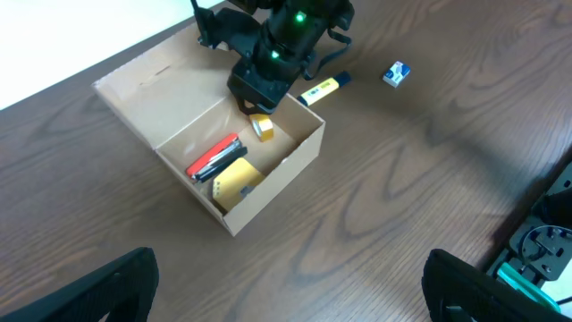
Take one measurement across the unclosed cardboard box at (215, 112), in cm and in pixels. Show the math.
Real size ~ 29.1 cm
Edge pixels: (153, 48), (285, 185)
Size in pixels = sqrt((285 - 153)**2 + (185 - 48)**2) = 190 px
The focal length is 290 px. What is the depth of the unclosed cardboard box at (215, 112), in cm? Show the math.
Distance from the camera = focal length * real size / size in pixels = 290 * 29.1 / 190 = 44.4 cm
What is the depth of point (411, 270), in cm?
41.2
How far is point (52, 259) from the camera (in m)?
0.410
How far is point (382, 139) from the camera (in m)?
0.511
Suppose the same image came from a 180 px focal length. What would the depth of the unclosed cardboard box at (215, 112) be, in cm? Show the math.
Distance from the camera = focal length * real size / size in pixels = 180 * 29.1 / 190 = 27.6 cm
